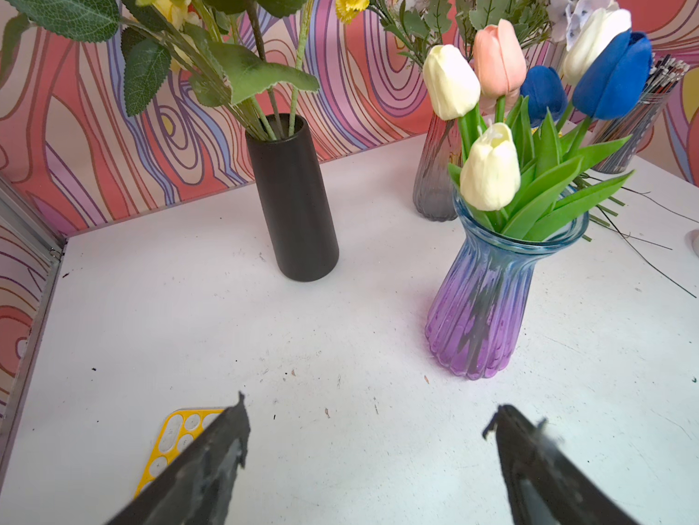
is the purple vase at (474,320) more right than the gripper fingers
Yes
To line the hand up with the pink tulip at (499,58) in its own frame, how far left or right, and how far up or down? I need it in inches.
Right: 3.5 in, up: 4.0 in
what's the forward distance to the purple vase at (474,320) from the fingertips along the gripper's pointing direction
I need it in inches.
7.1 in
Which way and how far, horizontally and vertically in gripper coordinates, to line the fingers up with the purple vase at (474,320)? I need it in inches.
Right: 4.1 in, down: 4.2 in
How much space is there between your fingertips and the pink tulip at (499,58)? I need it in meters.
0.223 m
